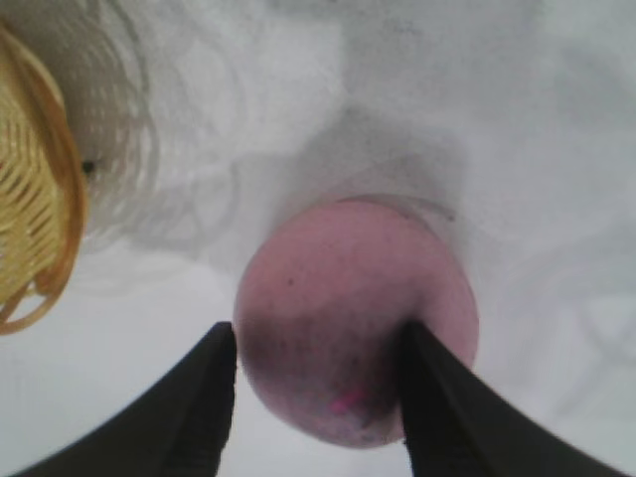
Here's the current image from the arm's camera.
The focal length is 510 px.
> Where in the image can you see a peach?
(358, 298)
> What's the camera depth reading for the spot at pixel (140, 226)?
16.7 cm
